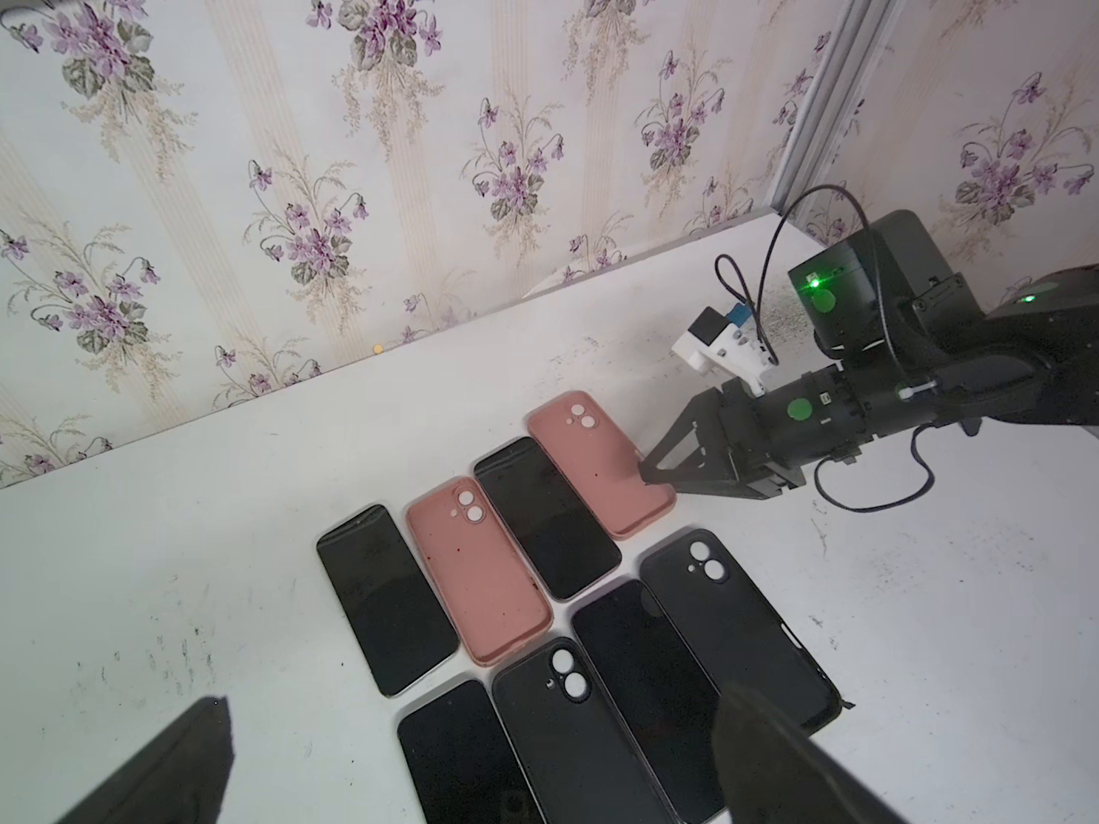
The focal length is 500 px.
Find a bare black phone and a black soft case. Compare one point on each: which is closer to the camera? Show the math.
Bare black phone: at (548, 517), depth ~ 45.2 cm
Black soft case: at (738, 623), depth ~ 39.1 cm
Depths: 39.1 < 45.2
Closer to the camera: black soft case
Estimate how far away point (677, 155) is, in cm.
63.6
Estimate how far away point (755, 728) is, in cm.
8.3
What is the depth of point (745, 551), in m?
0.428
